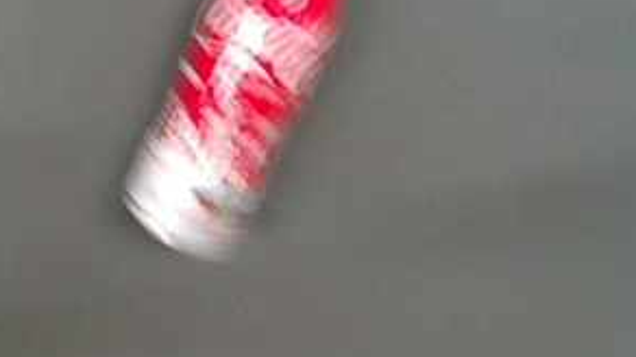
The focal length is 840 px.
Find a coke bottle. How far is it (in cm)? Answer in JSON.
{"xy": [251, 62], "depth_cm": 35.4}
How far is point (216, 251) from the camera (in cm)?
42.4
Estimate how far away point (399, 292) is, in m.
0.437
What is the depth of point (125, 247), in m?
0.420
